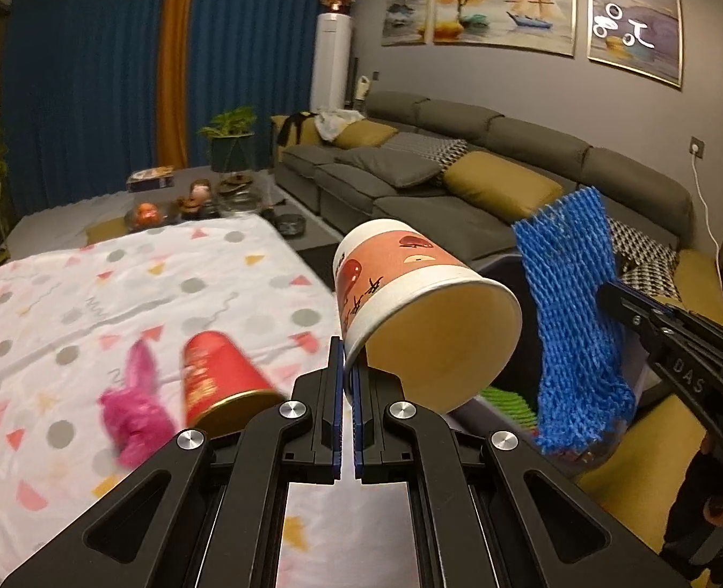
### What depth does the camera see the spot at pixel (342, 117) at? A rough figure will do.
Close to 2.4 metres.

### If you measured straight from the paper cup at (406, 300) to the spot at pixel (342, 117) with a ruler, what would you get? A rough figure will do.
2.7 metres or so.

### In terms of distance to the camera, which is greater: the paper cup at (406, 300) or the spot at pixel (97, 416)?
The spot at pixel (97, 416), I'd say.

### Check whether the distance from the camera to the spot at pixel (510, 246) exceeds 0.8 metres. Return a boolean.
True

